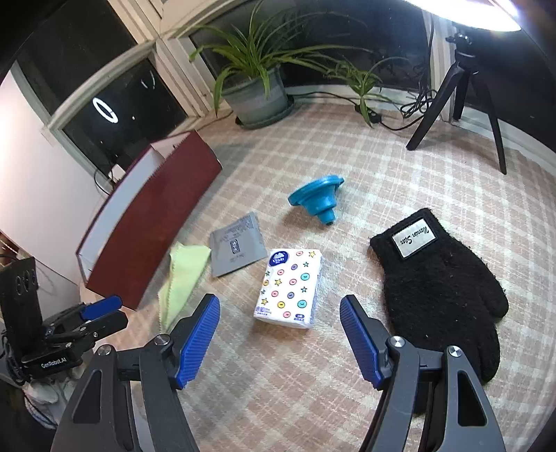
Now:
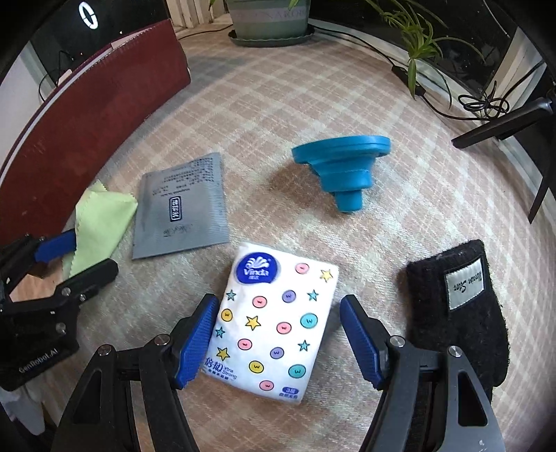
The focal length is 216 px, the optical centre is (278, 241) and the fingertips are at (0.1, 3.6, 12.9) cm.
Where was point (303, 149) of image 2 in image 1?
[292, 196]
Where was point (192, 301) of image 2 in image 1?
[250, 291]
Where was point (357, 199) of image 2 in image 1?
[329, 214]
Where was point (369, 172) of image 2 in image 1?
[330, 197]
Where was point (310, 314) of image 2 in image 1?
[305, 273]
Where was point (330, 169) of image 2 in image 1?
[309, 202]
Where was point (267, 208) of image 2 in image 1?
[285, 235]
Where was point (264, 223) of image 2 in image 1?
[285, 242]
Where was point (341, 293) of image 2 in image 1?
[332, 268]
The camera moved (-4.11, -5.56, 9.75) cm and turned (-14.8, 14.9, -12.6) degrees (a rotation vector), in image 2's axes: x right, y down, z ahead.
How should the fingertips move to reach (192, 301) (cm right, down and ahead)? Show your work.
Same point in image 1: (250, 291)
Lens distortion: small
With the camera's turn undone = (250, 291) rotated by (14.8, -14.9, 12.6) degrees = (186, 222)
Parallax in y = 222 - 301 = -79 px
Pixels from centre = 222 - 241 = -19 px
Depth = (focal length · move down - pixels from centre · move ahead) / parallax = (216 · (-5.56) - (-19) · 9.75) / (-79) = (-1200.96 - (-185.25)) / (-79) = -1015.71 / (-79) = 12.9 cm
Right of the camera ≈ -5.6 cm
Down from the camera ≈ 3.9 cm
Offset = (right, down, depth) - fingertips = (-5.6, 3.9, 12.9) - (0.1, 3.6, 12.9) = (-5.7, 0.3, 0.0) cm
Would closing now pinch that exact spot? no
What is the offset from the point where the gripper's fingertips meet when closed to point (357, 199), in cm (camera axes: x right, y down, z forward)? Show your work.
Same point in image 1: (329, 214)
Lens distortion: small
With the camera's turn undone = (329, 214) rotated by (14.8, -14.9, 12.6) degrees = (284, 162)
Parallax in x = 284 - 357 = -73 px
Pixels from centre = 284 - 278 = 6 px
Depth = (focal length · move right - pixels from centre · move ahead) / parallax = (216 · (-4.11) - 6 · 9.75) / (-73) = (-887.76 - 58.5) / (-73) = -946.26 / (-73) = 13.0 cm
Right of the camera ≈ 5.1 cm
Down from the camera ≈ -2.7 cm
Offset = (right, down, depth) - fingertips = (5.1, -2.7, 13.0) - (0.1, 3.6, 12.9) = (5.0, -6.3, 0.1) cm
Would closing now pinch that exact spot? no
